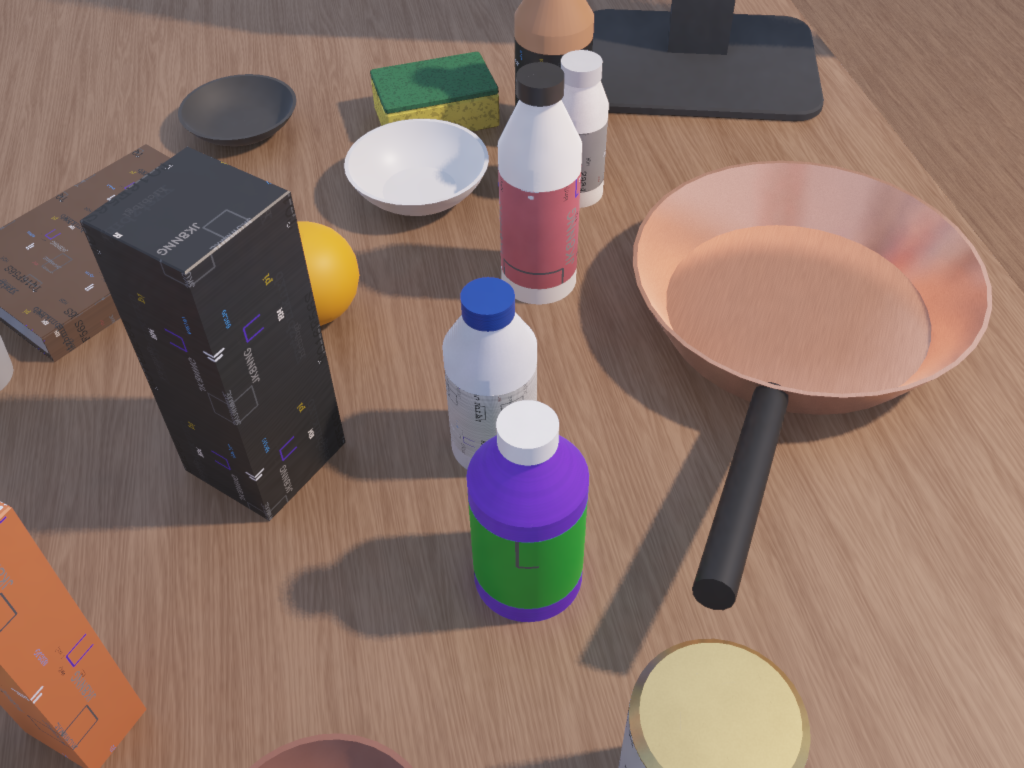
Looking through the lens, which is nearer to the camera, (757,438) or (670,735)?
(670,735)

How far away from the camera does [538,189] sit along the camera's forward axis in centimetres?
65.8

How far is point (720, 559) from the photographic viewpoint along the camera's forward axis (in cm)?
50.5

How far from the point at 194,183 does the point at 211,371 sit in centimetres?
9.5

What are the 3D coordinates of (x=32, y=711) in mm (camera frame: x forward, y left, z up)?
(465, 221, -151)

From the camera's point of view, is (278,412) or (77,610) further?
(278,412)

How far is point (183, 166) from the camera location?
1.690 ft

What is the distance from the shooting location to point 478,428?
598 mm

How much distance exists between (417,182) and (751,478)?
1.334ft

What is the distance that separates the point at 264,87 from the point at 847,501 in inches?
24.20

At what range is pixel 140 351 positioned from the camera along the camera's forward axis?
0.55 meters

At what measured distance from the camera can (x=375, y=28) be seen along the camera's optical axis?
3.281 feet

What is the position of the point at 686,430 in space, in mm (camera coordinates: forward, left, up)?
(655, -113, -30)

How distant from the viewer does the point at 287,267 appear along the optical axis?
52.4 centimetres

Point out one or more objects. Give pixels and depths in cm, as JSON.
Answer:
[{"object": "box", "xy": [223, 324], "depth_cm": 49.9}, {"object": "sponge", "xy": [438, 91], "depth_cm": 85.3}]

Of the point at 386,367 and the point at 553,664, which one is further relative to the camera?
the point at 386,367

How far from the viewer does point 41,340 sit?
2.288 ft

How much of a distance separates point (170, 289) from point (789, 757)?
34.4 cm
